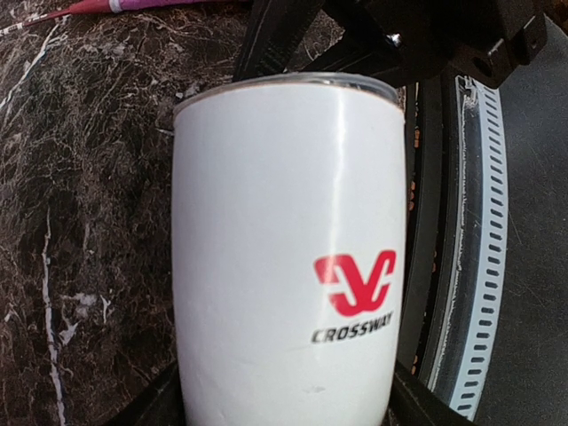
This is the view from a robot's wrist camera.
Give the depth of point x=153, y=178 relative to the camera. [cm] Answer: Roughly 18.8 centimetres.
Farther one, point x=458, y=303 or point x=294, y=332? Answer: Point x=458, y=303.
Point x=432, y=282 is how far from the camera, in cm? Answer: Roughly 20.8 centimetres.
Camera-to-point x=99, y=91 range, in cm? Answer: Roughly 19.3 centimetres.
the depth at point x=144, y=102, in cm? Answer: Roughly 19.7 centimetres.
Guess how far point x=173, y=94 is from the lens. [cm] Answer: Roughly 20.2 centimetres.
